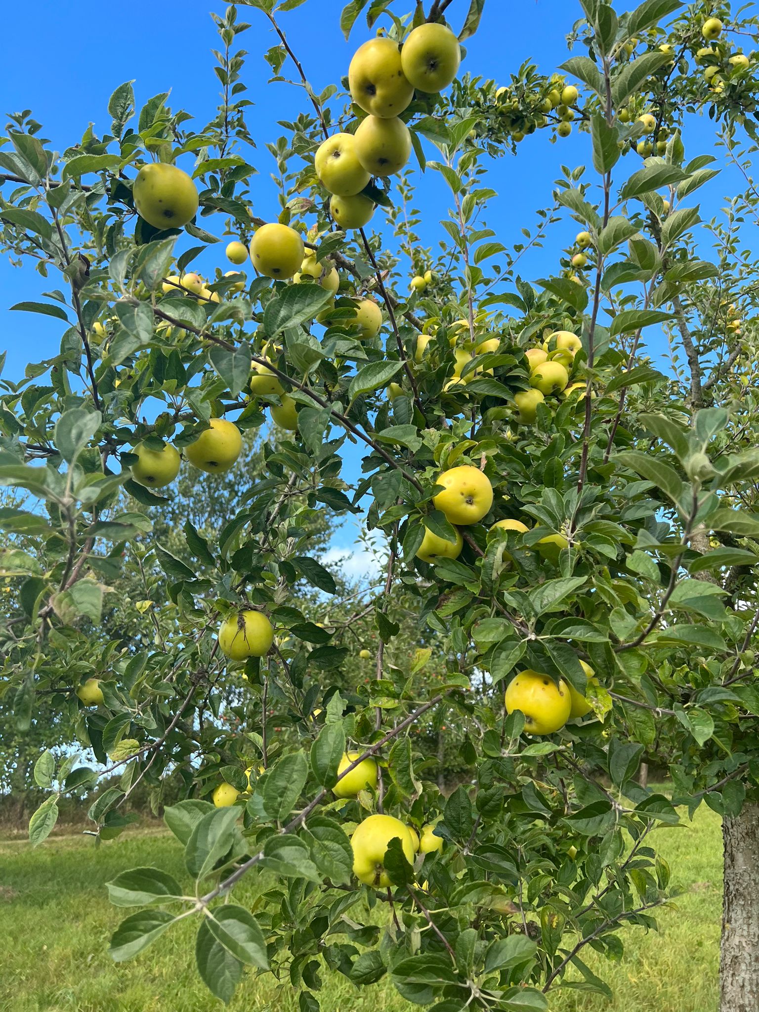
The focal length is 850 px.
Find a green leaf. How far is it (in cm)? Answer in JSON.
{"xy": [217, 964], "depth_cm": 55.8}
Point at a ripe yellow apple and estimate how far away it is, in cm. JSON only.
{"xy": [378, 79], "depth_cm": 77.2}
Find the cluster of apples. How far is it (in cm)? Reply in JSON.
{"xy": [384, 110], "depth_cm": 78.7}
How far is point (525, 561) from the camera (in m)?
0.886
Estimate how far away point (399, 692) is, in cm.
87.4
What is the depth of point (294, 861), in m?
0.589
